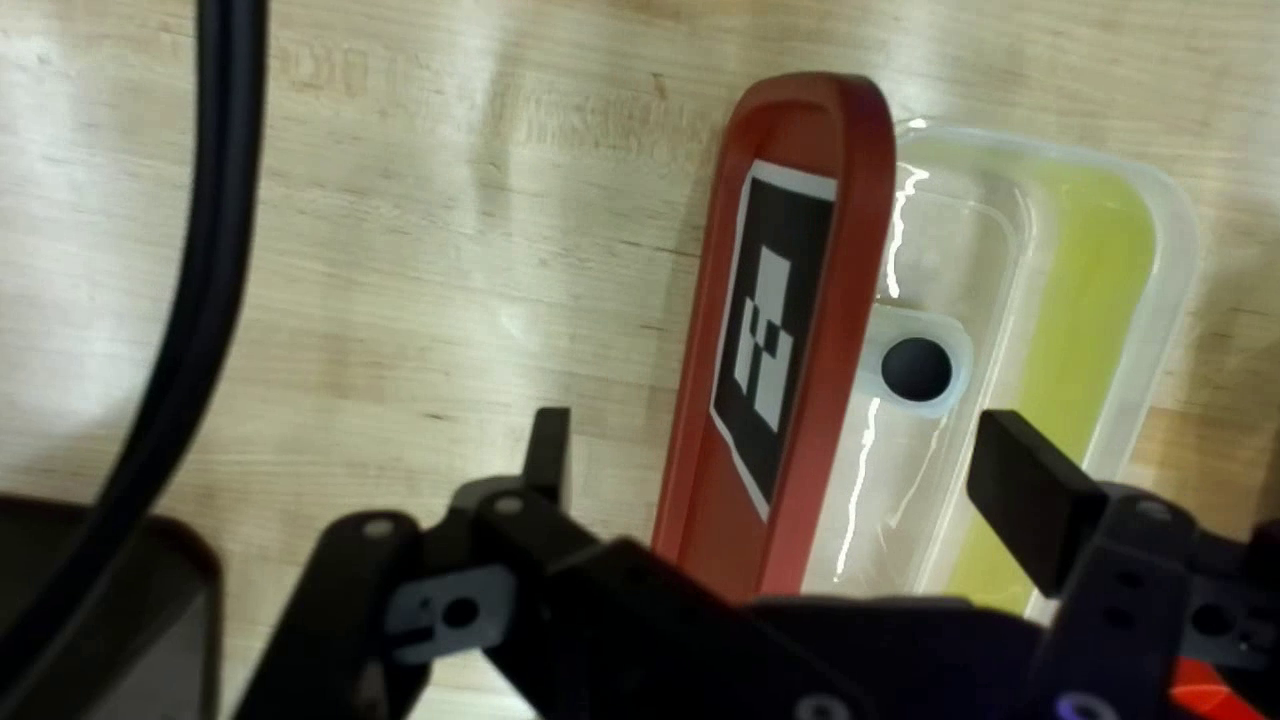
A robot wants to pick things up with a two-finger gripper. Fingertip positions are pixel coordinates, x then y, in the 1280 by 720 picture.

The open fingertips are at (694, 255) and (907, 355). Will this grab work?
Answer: Yes

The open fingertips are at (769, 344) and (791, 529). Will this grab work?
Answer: No

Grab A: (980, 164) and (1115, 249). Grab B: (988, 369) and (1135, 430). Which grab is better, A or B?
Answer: B

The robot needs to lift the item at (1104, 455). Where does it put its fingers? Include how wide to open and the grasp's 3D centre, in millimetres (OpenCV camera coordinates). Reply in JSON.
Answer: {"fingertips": [[1054, 201], [1183, 284]], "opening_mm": 58, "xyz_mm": [164, -40, 252]}

